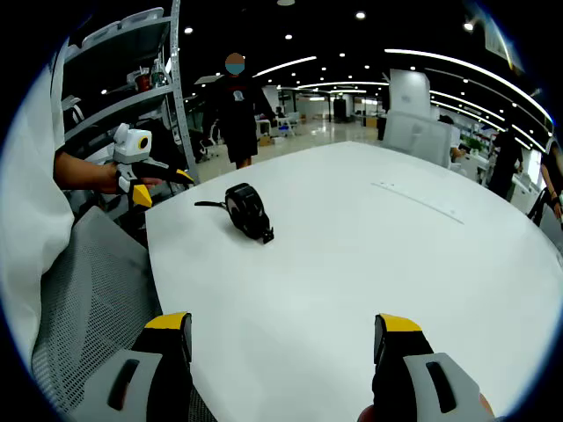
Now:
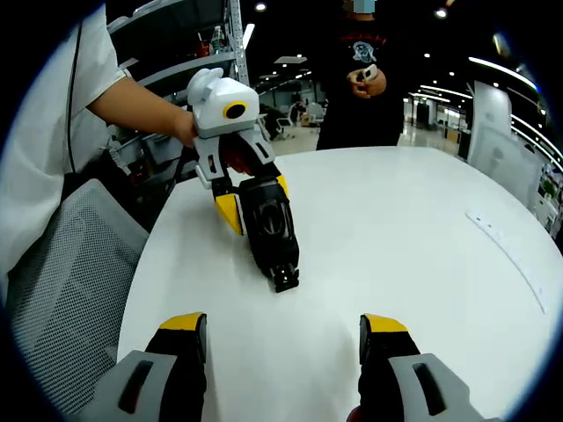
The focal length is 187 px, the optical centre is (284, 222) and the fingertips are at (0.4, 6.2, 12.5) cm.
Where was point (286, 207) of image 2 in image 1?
[258, 197]
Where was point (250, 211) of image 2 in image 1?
[240, 202]
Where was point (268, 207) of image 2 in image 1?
[250, 197]
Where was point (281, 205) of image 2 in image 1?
[256, 195]
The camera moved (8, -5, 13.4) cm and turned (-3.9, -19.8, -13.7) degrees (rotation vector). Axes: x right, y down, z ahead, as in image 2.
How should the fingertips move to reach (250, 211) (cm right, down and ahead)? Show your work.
Match in image 1: (240, 202)
Lens distortion: small
With the camera's turn undone = (240, 202) rotated by (3.9, 19.8, 13.7) degrees = (312, 187)
Disparity in x = 312 - 250 = 62 px
Pixels from centre = 312 - 284 = 28 px
Depth = (focal length * move right - pixels from centre * move ahead) / disparity = (187 * 8 - 28 * 13.4) / 62 = (1496 - 375.2) / 62 = 1120.8 / 62 = 18.1 cm
Right of the camera = (x - centre x) * depth / focal length = (250 - 284) * 18.1 / 187 = -3.3 cm
Down from the camera = (y - centre y) * depth / focal length = (211 - 222) * 18.1 / 187 = -1.1 cm
Offset = (right, down, depth) - fingertips = (-3.3, -1.1, 18.1) - (0.4, 6.2, 12.5) = (-3.7, -7.3, 5.6) cm
Between the fingers? no
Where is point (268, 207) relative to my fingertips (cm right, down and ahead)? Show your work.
Match in image 1: (250, 197)
Lens distortion: small
With the camera's turn undone = (250, 197) rotated by (3.9, 19.8, 13.7) degrees = (323, 184)
Disparity in x = 323 - 268 = 55 px
Pixels from centre = 323 - 284 = 39 px
Depth = (focal length * move right - pixels from centre * move ahead) / disparity = (187 * 8 - 39 * 13.4) / 55 = (1496 - 522.6) / 55 = 973.4 / 55 = 17.7 cm
Right of the camera = (x - centre x) * depth / focal length = (268 - 284) * 17.7 / 187 = -1.5 cm
Down from the camera = (y - centre y) * depth / focal length = (207 - 222) * 17.7 / 187 = -1.4 cm
Offset = (right, down, depth) - fingertips = (-1.5, -1.4, 17.7) - (0.4, 6.2, 12.5) = (-1.9, -7.6, 5.2) cm
Between the fingers? no
